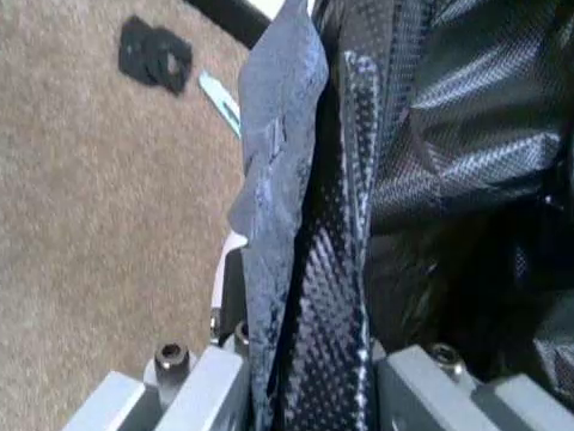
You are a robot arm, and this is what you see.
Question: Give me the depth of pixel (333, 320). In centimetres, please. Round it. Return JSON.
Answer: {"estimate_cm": 9}

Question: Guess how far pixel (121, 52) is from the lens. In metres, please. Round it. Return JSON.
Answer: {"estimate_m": 0.43}

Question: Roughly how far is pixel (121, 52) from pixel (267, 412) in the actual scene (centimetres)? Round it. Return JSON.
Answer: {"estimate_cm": 43}

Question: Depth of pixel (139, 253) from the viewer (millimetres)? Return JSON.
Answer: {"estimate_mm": 414}

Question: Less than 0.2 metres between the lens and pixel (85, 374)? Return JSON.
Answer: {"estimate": false}

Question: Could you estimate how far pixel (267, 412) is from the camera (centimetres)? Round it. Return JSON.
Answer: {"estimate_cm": 9}

